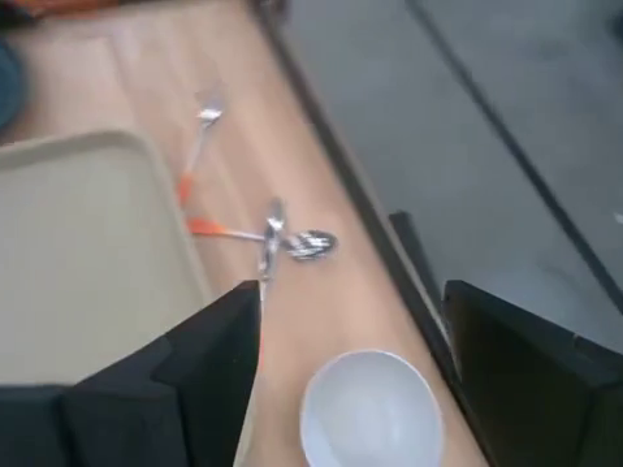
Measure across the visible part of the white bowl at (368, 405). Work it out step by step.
Real size ~ 14.9 cm
Edge pixels: (301, 408), (438, 408)
Size in pixels = 438 - 301 = 137 px
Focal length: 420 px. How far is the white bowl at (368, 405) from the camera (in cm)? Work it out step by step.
Depth = focal length * real size / size in pixels = 420 * 14.9 / 137 = 45.7 cm
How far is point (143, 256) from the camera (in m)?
0.52
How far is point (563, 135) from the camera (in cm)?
199.2
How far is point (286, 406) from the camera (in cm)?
49.3
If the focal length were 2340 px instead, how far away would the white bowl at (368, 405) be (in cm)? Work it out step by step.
Depth = focal length * real size / size in pixels = 2340 * 14.9 / 137 = 254.5 cm
